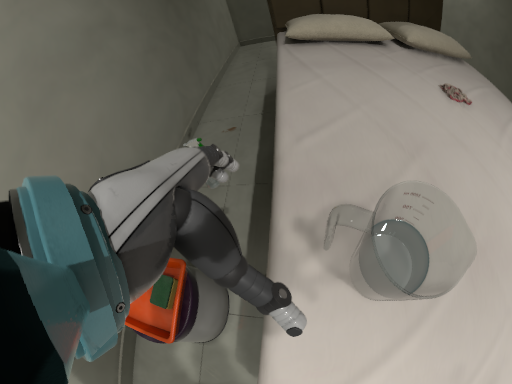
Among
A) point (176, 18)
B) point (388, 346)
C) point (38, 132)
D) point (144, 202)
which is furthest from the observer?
point (176, 18)

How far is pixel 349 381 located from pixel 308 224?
0.27 m

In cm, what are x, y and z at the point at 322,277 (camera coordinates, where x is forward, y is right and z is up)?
(26.8, 10.0, -12.8)

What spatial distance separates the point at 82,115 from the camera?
0.51 m

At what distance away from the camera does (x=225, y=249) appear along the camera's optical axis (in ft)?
0.30

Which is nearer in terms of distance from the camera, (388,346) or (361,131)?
(388,346)

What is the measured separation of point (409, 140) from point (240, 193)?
751 mm

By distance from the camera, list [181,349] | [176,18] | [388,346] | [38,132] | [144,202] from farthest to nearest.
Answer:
[176,18], [181,349], [38,132], [388,346], [144,202]

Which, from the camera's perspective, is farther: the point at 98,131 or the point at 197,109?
the point at 197,109

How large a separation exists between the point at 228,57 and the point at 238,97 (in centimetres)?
105.5

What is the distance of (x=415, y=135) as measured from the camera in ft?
1.21

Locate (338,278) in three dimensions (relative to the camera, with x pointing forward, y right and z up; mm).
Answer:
(261, 123, -129)

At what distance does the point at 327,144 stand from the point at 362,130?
10.5 cm

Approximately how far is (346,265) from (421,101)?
0.58m

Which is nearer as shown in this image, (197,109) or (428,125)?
(428,125)

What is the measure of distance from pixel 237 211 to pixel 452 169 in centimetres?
82.4

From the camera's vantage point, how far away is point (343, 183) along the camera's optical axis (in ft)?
1.14

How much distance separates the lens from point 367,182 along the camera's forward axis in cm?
33.7

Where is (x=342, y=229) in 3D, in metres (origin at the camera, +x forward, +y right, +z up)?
(0.299, 0.141, -0.061)

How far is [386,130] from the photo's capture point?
393mm

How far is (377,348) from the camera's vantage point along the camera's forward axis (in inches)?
7.22

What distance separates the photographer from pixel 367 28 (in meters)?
0.69

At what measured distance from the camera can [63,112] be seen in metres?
0.42
